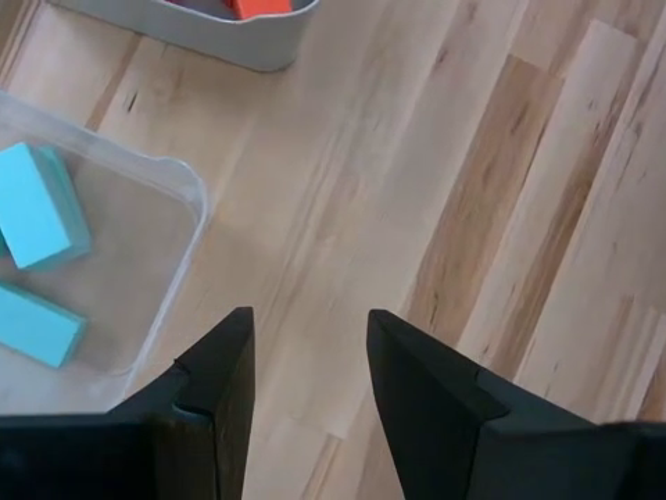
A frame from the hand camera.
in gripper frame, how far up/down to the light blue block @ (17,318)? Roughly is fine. 0.07 metres down.
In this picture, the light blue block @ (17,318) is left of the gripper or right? Left.
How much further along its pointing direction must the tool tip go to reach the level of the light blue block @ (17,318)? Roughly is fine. ~0.13 metres.
